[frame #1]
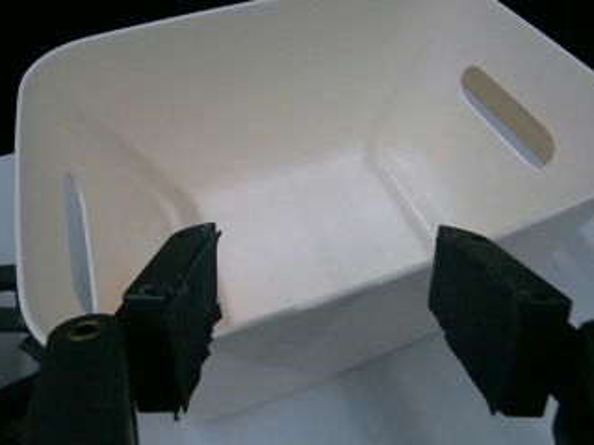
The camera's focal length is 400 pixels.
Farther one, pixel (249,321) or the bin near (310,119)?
The bin near (310,119).
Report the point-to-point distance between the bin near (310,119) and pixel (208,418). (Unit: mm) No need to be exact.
Approx. 218 millimeters.
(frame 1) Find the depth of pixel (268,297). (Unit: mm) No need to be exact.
Approx. 287 millimeters.
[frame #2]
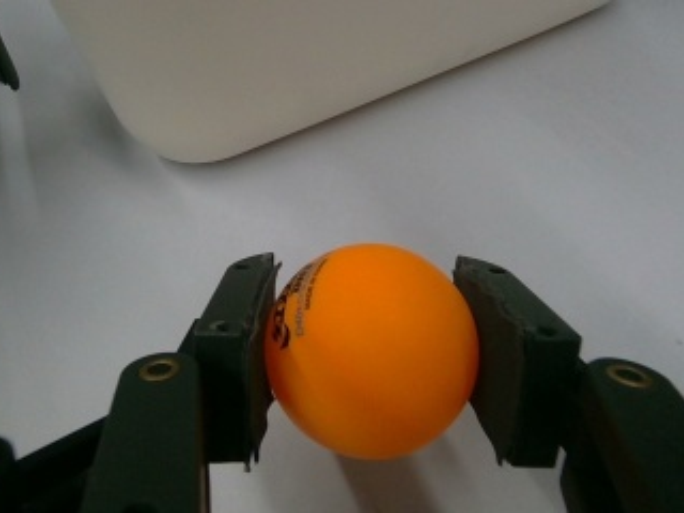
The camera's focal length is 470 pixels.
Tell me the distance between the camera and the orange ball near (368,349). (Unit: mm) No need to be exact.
Approx. 62 millimeters.
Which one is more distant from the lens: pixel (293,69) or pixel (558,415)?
Pixel (293,69).
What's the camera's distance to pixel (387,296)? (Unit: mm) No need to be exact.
Approx. 66 millimeters.
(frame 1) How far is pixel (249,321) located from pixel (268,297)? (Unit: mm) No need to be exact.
Approx. 167 millimeters.
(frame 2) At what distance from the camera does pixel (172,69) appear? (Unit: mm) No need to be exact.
Approx. 139 millimeters.
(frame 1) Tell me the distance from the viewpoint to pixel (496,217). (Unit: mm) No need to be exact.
Approx. 271 millimeters.
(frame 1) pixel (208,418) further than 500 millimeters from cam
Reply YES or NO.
NO.
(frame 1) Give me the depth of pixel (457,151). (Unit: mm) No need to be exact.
Approx. 291 millimeters.
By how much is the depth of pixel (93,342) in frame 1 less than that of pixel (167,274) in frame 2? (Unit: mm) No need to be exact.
92 millimeters.
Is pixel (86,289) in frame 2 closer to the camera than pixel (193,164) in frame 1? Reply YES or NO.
YES.
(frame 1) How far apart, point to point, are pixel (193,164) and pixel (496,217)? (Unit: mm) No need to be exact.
Approx. 216 millimeters.
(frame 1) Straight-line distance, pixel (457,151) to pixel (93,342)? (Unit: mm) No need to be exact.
Approx. 280 millimeters.
